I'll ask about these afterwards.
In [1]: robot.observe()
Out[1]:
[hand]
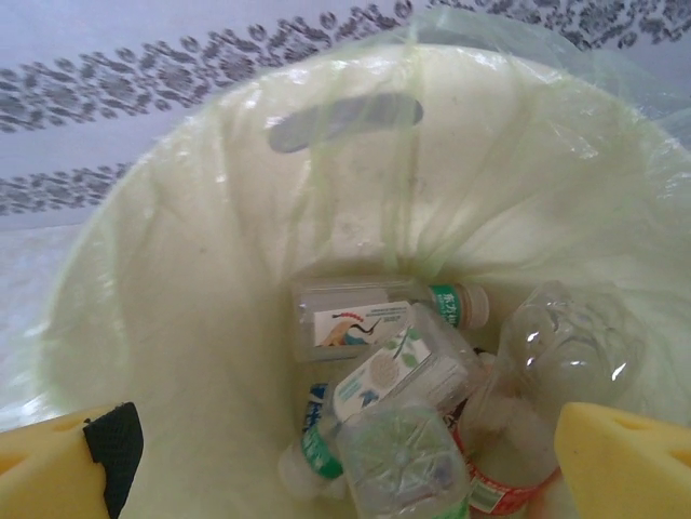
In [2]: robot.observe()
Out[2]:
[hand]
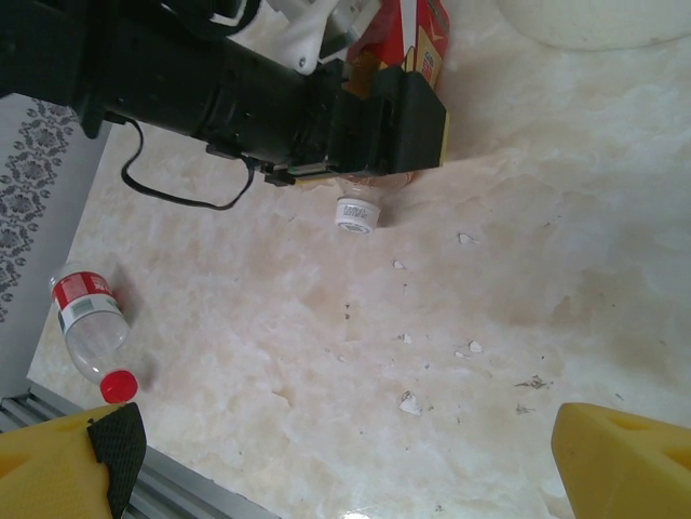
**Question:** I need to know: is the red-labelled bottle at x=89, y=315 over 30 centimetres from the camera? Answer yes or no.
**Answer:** Yes

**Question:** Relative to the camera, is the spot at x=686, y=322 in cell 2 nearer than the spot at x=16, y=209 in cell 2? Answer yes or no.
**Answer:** Yes

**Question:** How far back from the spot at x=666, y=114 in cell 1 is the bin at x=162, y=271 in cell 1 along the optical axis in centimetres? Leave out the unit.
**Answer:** 6.3

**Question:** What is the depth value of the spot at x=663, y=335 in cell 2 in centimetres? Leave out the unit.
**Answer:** 20.9

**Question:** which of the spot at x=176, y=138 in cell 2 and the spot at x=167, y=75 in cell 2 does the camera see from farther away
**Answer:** spot at x=176, y=138 in cell 2

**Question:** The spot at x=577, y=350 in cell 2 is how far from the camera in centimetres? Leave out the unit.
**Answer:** 22.8

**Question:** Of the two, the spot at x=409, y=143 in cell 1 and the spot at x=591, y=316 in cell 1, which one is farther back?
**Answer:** spot at x=409, y=143 in cell 1

